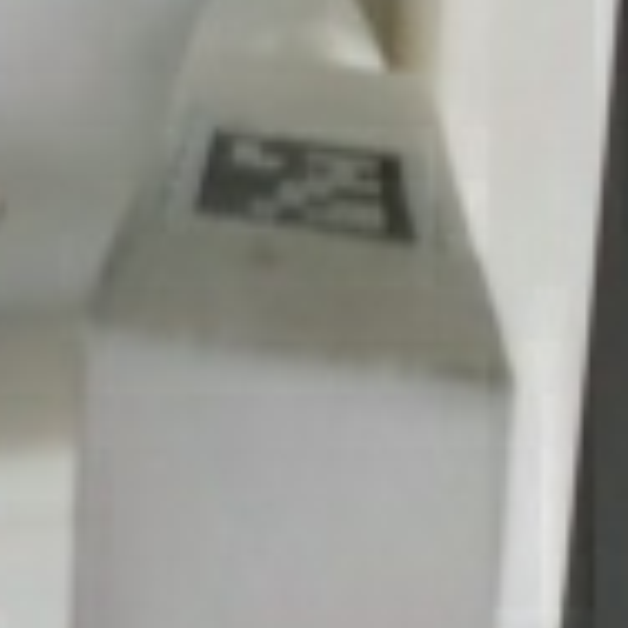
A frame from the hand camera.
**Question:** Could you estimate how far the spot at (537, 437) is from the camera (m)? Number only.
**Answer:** 0.170

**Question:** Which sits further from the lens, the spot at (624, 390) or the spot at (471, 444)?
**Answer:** spot at (624, 390)

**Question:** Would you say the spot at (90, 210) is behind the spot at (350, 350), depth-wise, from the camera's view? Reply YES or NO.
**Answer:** YES

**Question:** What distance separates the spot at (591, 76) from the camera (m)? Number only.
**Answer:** 0.156

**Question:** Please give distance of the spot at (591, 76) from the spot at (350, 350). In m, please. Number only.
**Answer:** 0.090

